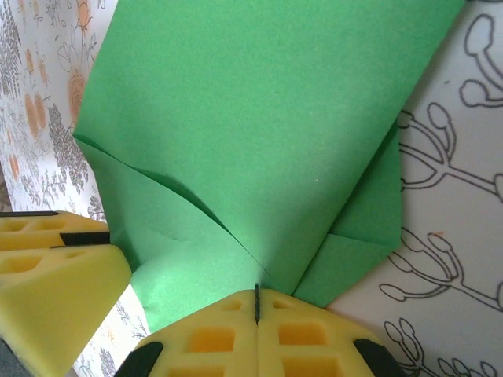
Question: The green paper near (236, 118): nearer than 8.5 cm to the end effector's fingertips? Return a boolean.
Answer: True

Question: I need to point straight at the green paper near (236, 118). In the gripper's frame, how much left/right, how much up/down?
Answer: Left: 0.5 cm / up: 5.5 cm

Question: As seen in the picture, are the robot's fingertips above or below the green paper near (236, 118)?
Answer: Below

